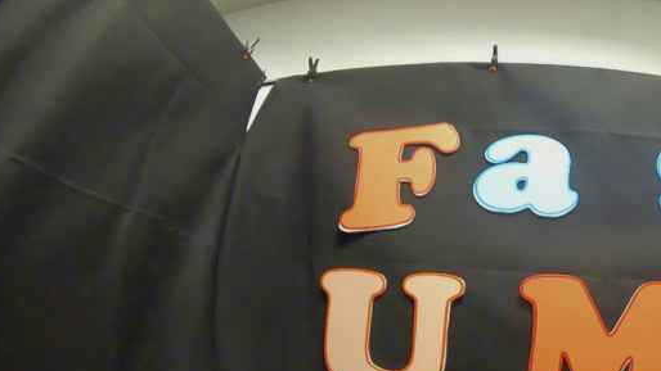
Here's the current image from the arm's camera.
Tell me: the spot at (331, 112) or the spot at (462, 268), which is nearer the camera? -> spot at (462, 268)
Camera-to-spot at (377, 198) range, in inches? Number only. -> 35.1
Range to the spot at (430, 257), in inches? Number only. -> 30.0
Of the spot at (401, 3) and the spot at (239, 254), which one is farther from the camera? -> spot at (401, 3)
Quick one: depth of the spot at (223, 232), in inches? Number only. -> 38.5
